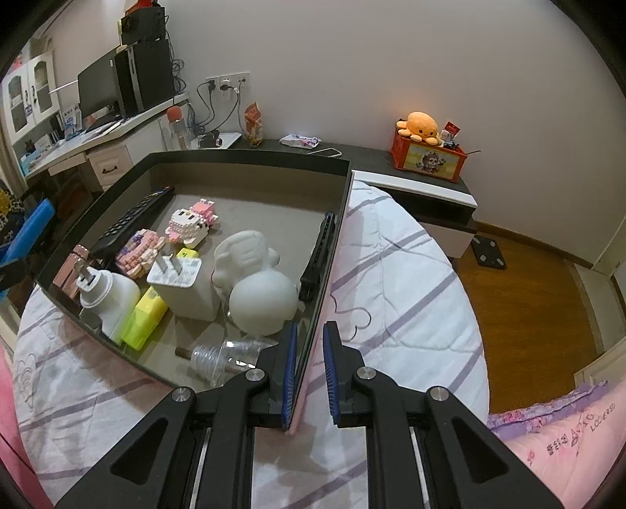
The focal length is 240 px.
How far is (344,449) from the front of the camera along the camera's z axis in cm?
11.8

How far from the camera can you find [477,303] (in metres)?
0.991

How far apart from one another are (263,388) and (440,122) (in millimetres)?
1324

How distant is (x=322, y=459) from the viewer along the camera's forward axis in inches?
4.47

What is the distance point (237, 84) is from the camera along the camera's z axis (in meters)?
0.904

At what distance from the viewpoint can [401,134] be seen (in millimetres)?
859

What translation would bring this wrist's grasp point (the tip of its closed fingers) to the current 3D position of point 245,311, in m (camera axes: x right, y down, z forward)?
(-0.040, -0.010, 0.014)

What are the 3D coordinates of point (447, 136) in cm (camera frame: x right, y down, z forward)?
(67.7, -64.4, 90.7)

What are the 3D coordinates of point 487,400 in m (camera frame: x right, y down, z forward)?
(0.143, 0.105, 0.131)

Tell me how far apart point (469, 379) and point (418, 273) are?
0.350ft

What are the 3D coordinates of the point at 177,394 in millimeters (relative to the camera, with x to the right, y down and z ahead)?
(-43, 41, 63)

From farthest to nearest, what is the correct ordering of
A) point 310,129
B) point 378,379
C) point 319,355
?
point 310,129 → point 319,355 → point 378,379

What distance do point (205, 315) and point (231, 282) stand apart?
38 mm

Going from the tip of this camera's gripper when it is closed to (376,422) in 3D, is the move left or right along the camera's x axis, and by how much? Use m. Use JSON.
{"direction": "right", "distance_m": 0.018}

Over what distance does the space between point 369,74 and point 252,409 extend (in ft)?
4.011

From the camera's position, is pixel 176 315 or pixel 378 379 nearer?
pixel 378 379

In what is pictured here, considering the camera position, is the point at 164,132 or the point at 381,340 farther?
the point at 164,132

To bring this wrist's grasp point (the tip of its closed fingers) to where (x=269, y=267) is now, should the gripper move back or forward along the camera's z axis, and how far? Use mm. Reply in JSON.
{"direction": "forward", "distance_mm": 29}

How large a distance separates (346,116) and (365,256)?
107.9cm

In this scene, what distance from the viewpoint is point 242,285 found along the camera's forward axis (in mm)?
146

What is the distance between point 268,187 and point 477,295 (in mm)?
1219

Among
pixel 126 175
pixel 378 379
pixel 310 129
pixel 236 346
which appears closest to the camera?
pixel 378 379

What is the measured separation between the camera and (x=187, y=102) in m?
0.965

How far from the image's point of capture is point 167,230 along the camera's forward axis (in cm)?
21.2

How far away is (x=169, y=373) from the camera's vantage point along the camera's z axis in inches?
5.65

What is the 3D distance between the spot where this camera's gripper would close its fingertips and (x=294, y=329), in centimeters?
2.3

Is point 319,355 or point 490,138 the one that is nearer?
point 319,355
